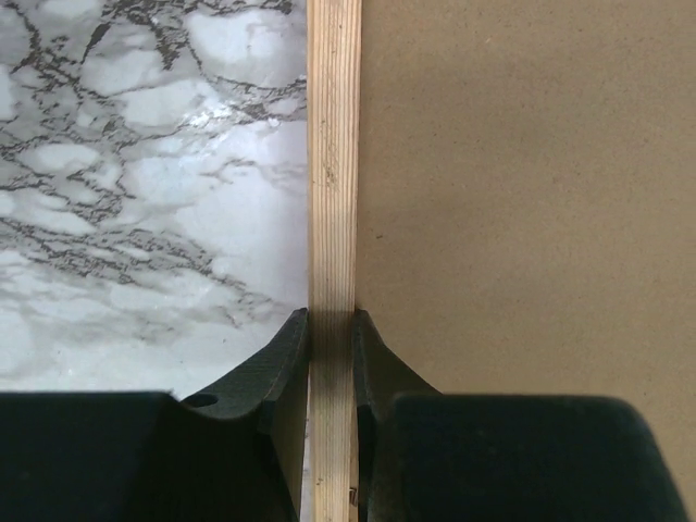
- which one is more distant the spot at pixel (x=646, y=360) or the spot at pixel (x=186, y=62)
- My answer is the spot at pixel (x=646, y=360).
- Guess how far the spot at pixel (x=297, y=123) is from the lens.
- About 0.145m.
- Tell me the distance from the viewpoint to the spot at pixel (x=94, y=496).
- Maybe 0.030m.
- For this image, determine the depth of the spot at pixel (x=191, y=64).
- Approximately 0.138m.
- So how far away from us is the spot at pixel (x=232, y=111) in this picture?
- The depth is 0.143m.
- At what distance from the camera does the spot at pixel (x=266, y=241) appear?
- Looks like 0.158m.
